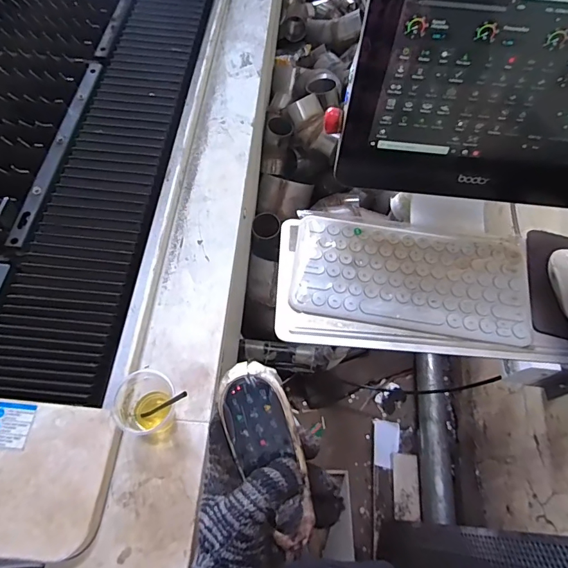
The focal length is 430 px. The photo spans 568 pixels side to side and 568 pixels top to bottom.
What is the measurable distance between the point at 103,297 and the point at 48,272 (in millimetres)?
140

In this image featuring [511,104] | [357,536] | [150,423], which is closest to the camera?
[511,104]

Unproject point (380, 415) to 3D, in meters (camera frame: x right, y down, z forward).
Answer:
(0.356, 0.481, 1.632)

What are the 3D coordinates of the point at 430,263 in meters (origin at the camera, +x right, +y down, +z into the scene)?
(0.182, -0.027, 0.535)

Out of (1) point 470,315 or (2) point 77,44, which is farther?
(2) point 77,44

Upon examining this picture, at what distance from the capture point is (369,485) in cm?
150.4

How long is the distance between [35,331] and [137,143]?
19.83 inches

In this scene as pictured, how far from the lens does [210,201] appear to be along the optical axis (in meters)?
0.986

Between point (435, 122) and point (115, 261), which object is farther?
point (115, 261)

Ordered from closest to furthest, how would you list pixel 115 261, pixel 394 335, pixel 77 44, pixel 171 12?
pixel 394 335, pixel 115 261, pixel 77 44, pixel 171 12

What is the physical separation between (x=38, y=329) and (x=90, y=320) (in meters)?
0.099

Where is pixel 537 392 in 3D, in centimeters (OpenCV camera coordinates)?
(66.0, 27.8, 115.8)

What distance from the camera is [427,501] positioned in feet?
4.691

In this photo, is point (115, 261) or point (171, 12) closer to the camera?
point (115, 261)

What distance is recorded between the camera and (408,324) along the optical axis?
512 mm

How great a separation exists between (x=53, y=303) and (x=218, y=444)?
0.593 meters

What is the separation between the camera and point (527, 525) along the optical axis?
3.823 feet

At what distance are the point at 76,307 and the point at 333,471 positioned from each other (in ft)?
3.545

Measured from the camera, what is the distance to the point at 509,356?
0.512 meters

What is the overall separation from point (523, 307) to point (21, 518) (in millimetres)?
761

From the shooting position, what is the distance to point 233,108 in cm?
113.2

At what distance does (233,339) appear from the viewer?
4.678ft

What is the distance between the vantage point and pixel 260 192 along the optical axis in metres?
1.676
